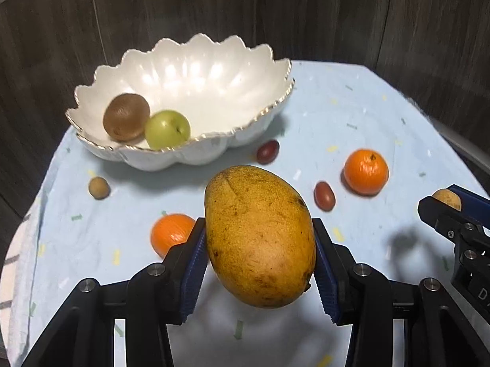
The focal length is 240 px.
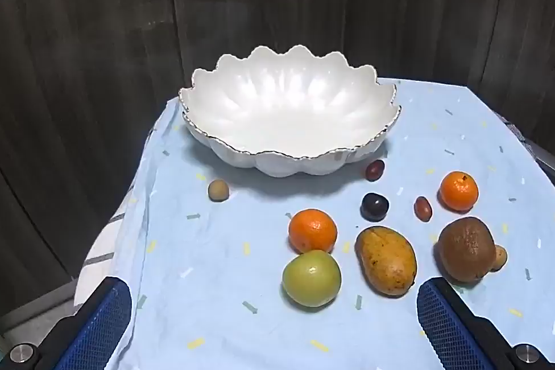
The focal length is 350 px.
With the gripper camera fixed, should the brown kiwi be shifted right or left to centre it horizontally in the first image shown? Right.
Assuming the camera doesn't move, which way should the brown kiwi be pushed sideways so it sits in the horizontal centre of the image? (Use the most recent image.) Left.
